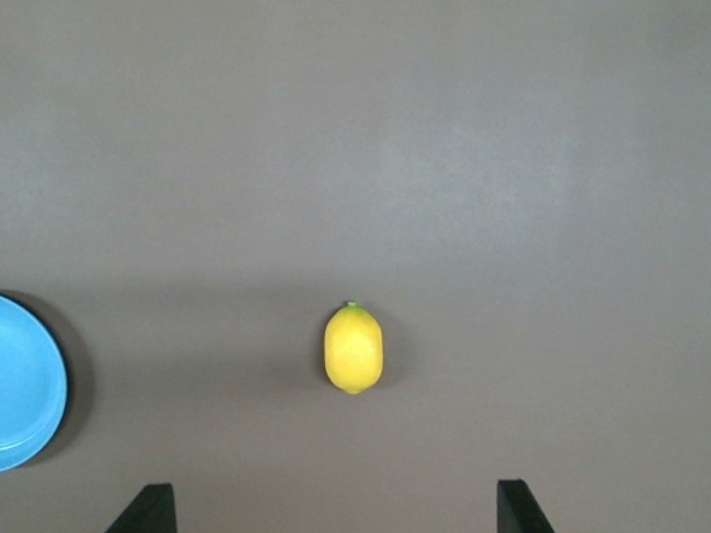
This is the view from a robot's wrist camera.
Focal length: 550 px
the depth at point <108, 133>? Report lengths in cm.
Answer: 57.8
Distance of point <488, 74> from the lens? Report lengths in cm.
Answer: 56.3
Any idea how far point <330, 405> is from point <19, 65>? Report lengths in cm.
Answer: 47.7
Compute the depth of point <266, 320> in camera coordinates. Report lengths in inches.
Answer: 23.1
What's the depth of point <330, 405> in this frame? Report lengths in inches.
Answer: 23.4
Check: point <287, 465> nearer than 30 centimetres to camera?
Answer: No.
